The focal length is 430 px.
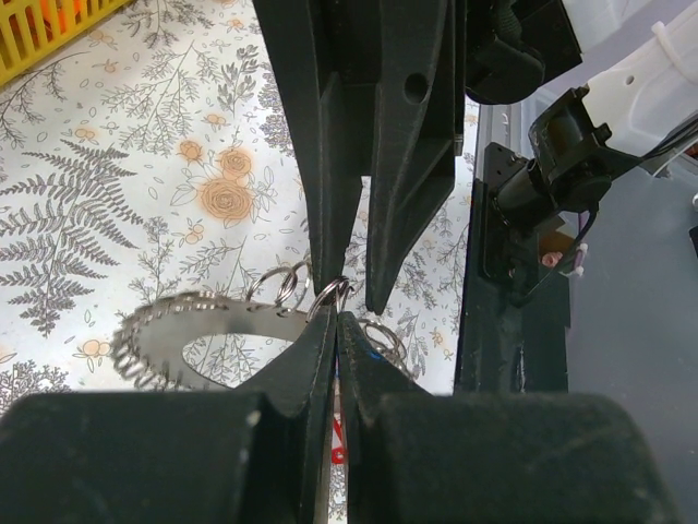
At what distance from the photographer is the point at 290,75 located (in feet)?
0.502

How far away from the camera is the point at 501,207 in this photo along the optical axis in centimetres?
46.5

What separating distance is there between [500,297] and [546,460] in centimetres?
42.3

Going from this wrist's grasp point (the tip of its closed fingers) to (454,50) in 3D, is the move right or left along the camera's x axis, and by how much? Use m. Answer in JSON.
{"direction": "right", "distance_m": 0.041}

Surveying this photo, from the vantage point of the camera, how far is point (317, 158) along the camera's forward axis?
0.517 feet

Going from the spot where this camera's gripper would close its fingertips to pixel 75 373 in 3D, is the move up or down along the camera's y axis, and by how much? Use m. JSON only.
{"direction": "down", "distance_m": 0.050}

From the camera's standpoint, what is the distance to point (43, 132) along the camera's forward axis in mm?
328

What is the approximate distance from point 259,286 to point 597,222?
0.453 m

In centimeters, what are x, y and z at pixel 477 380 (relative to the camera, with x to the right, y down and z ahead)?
(12.0, 10.0, 37.5)

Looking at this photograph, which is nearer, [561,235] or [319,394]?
[319,394]

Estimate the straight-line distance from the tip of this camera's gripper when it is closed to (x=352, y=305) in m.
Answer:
0.213

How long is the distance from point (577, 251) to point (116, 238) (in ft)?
1.552

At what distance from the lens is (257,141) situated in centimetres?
40.2

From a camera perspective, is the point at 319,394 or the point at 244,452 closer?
the point at 244,452

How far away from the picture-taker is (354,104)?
17.9 cm

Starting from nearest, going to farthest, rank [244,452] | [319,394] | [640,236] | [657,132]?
[244,452]
[319,394]
[657,132]
[640,236]

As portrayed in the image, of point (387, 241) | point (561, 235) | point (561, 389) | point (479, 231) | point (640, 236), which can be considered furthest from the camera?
point (640, 236)

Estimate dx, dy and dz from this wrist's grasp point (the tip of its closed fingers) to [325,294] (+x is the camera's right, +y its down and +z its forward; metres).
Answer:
(-0.004, -0.007, 0.014)

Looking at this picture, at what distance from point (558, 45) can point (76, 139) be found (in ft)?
1.142

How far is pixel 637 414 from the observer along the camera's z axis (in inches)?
16.81

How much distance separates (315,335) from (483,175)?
446mm

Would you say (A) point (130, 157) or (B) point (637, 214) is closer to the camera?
(A) point (130, 157)

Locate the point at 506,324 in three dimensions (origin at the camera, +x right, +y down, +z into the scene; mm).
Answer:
(162, 57, 415)

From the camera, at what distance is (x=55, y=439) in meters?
0.031

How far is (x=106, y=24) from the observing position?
0.397 m

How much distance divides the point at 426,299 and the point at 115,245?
0.261 m

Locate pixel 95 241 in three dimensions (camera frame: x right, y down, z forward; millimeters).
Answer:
(-177, -17, 307)
